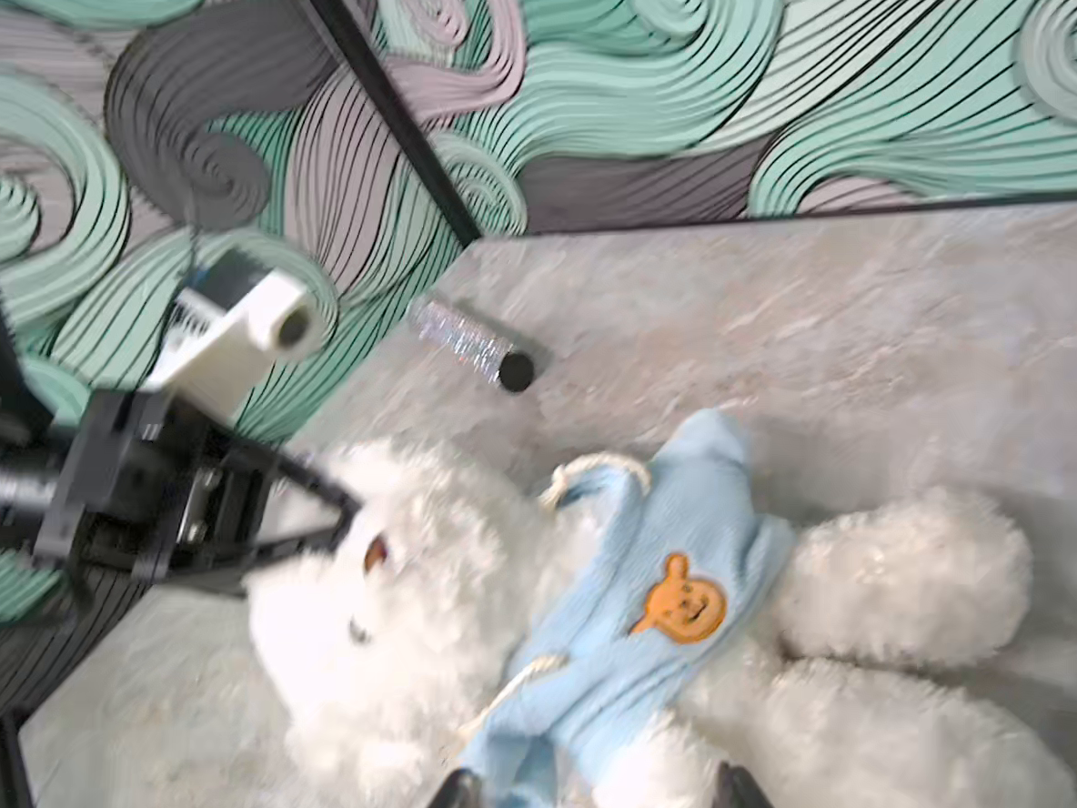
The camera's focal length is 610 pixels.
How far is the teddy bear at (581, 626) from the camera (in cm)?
25.3
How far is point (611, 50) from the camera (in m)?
0.585
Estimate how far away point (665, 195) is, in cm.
66.2
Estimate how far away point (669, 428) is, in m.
0.450
